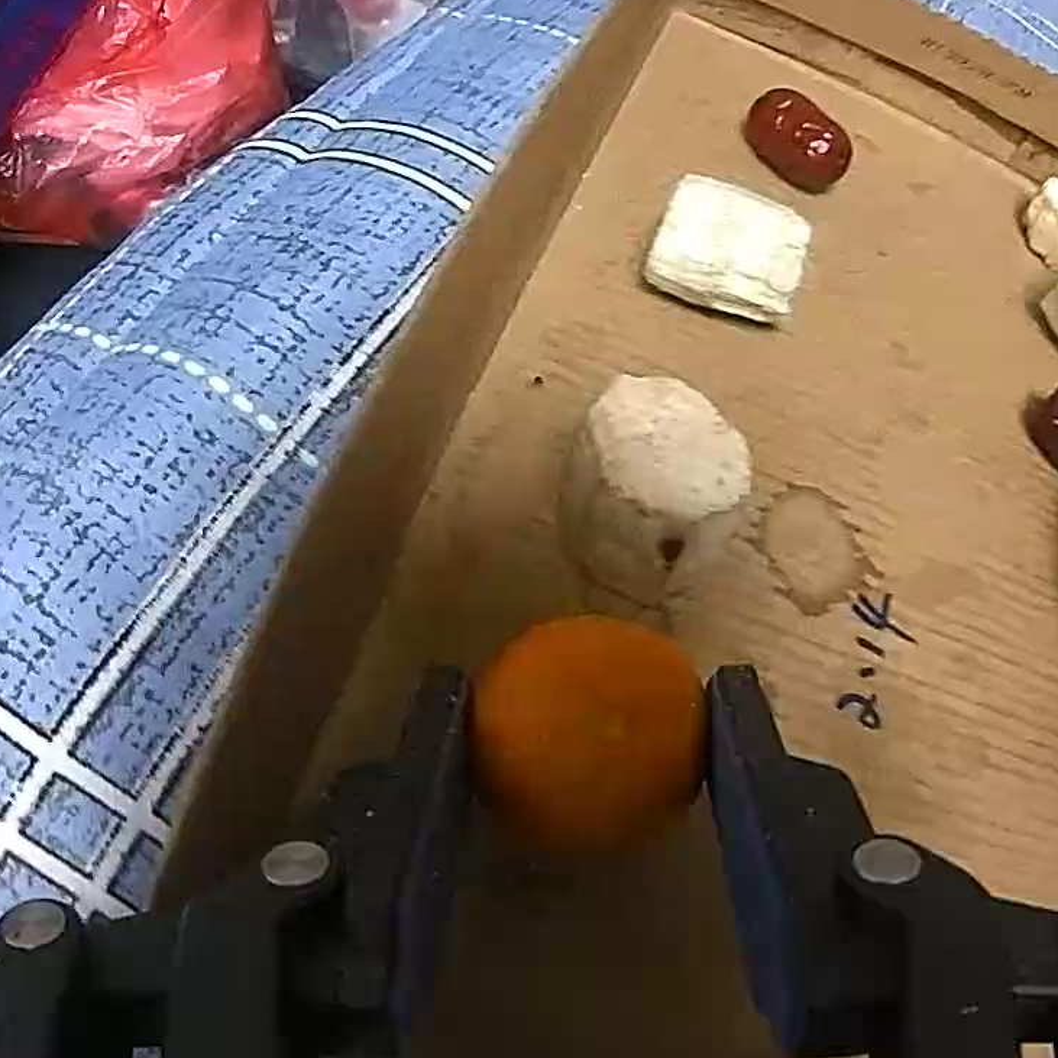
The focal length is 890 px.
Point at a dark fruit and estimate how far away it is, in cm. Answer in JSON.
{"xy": [785, 128], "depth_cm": 21.6}
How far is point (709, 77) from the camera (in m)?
0.249
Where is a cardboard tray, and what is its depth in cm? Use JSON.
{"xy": [592, 1037], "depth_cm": 11.6}
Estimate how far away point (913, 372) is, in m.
0.202
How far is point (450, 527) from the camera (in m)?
0.155
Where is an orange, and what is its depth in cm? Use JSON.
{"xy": [583, 735], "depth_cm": 10.4}
